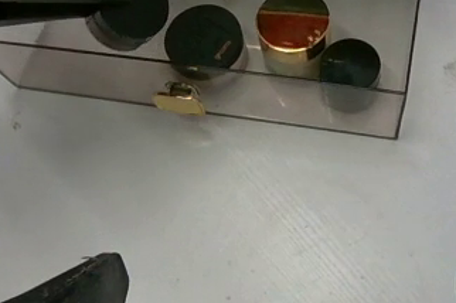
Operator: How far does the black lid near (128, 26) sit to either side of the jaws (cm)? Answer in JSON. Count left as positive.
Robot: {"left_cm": 10}
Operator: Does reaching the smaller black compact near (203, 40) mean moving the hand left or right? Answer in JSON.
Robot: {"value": "left"}
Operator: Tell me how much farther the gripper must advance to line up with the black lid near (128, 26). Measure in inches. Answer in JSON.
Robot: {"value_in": 8}
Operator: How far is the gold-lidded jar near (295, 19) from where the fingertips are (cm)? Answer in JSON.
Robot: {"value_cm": 30}
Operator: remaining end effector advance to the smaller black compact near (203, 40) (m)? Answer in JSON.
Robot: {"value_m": 0.29}
